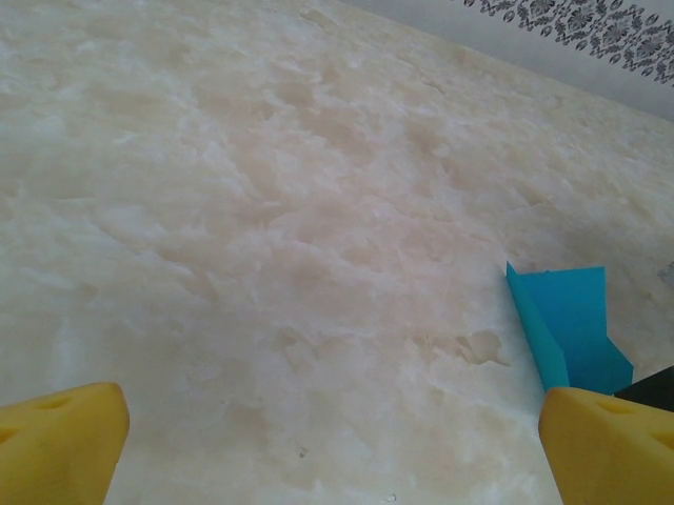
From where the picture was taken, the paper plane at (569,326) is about 335 mm away.
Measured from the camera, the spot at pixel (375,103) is 423 mm away.
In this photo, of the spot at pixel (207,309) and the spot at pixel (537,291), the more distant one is the spot at pixel (537,291).
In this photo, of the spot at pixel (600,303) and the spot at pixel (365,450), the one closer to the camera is the spot at pixel (365,450).
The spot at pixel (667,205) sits 502 mm from the camera.
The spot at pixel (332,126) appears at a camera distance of 384 mm.
